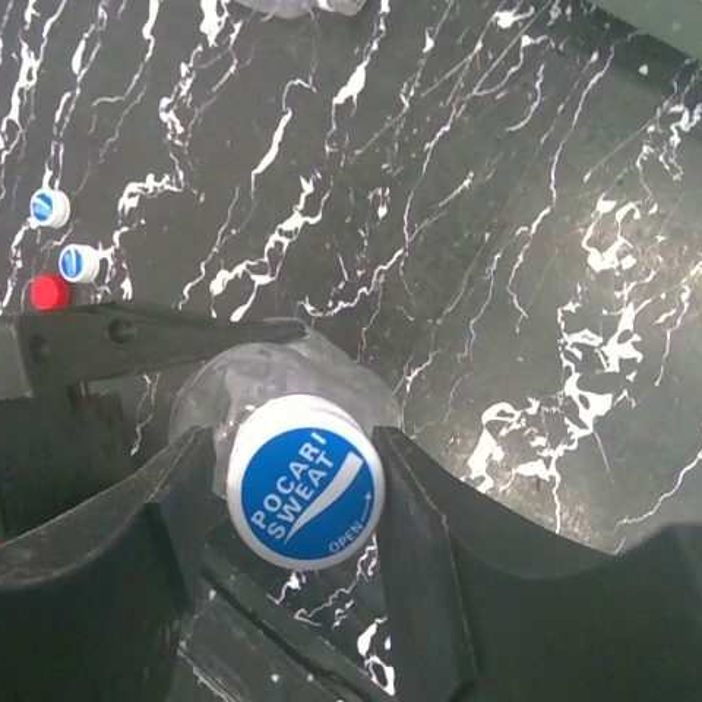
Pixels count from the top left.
Question: Shifting the red cap at (50, 291) which way, left or right in the camera view, would widen the horizontal gap between it and the blue-and-white cap at (304, 481)?
Answer: Left.

Question: After turning this image a quarter turn clockwise, is the blue-and-white cap at (304, 481) above or below the red cap at (50, 291)?
Answer: Below.

Question: Someone ordered these by distance from the lens, farthest first: the blue-and-white cap at (304, 481), then the red cap at (50, 291). Is that wrong or correct?
Answer: Wrong.

Question: If a grayscale depth render shows close things white and distant things black, which would be whiter, the red cap at (50, 291) or the blue-and-white cap at (304, 481)?
Answer: The blue-and-white cap.

